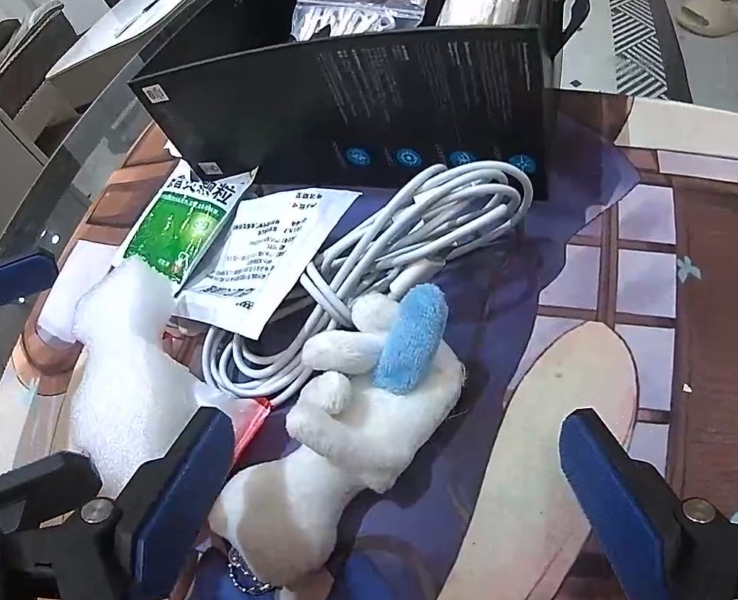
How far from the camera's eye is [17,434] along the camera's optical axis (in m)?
0.197

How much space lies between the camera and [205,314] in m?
0.160

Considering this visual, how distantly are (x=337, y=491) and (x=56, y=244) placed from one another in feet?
1.235

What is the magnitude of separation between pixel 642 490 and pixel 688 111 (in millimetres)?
177

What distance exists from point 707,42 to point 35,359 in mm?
1236

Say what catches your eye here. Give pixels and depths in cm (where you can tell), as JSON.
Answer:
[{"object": "white cable coil", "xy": [413, 229]}, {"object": "box", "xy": [375, 107], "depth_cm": 15.1}, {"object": "white plush toy", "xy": [367, 443], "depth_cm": 11.5}]

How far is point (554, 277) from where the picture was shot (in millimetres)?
148

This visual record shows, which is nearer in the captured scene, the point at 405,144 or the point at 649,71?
the point at 405,144

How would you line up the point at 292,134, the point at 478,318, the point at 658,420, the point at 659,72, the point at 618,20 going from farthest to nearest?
1. the point at 618,20
2. the point at 659,72
3. the point at 292,134
4. the point at 478,318
5. the point at 658,420

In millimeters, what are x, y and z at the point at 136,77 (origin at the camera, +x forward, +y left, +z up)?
(178, 108, 100)

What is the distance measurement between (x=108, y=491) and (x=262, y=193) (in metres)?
0.145

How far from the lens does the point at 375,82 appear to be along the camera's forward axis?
141 mm

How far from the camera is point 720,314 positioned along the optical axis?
0.121 meters

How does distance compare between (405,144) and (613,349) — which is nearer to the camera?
(613,349)

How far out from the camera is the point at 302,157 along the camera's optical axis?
189 millimetres

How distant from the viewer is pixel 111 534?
66 mm

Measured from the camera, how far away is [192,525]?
86mm

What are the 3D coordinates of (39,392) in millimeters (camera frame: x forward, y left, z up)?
(204, 179, -50)
